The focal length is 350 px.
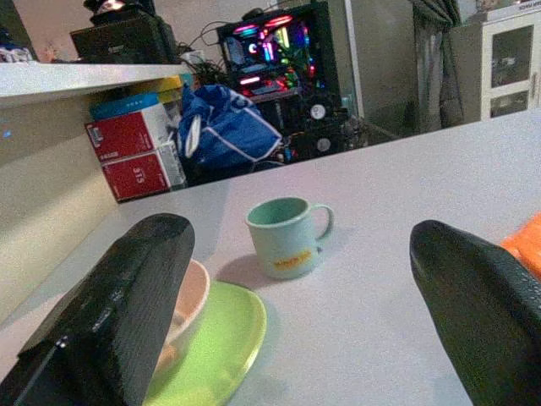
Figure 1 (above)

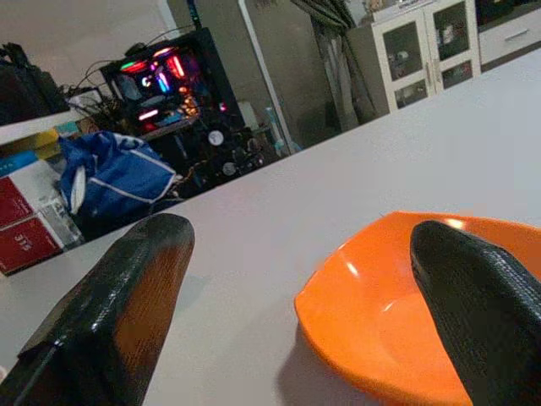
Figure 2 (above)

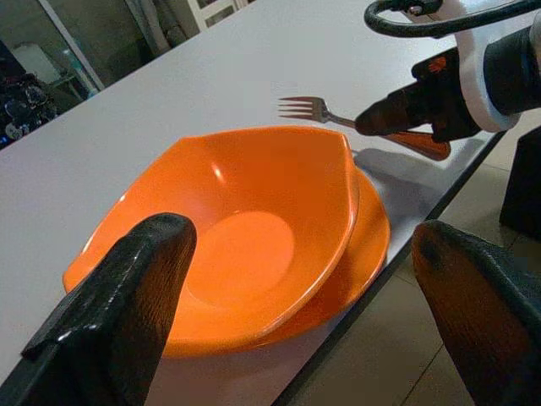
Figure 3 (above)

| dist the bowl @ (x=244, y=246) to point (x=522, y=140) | 79.7 cm |
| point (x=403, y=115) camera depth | 23.3 cm |
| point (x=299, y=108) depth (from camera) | 36.1 cm |
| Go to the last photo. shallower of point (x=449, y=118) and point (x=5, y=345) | Point (x=449, y=118) |
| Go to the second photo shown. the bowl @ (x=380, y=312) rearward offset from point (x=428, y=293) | 20.6 cm |
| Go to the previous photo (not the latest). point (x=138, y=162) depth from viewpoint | 91.8 cm |
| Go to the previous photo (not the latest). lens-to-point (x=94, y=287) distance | 6.3 cm |
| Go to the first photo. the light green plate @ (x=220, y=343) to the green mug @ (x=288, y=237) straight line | 13.1 cm |
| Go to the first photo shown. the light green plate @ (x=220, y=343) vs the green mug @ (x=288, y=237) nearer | The light green plate |
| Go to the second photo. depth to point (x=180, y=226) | 9.3 cm |
